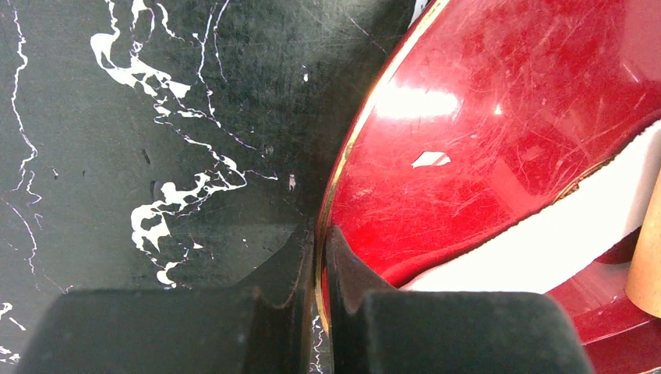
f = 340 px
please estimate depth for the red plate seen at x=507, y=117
0.130 meters
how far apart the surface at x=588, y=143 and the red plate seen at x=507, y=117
0.043 meters
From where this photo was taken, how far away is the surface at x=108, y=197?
0.138 meters
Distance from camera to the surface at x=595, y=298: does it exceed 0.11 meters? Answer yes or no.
yes
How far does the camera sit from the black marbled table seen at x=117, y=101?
0.116 meters
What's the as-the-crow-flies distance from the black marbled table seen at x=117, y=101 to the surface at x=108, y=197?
0.043 meters
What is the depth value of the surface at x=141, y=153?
0.128 meters
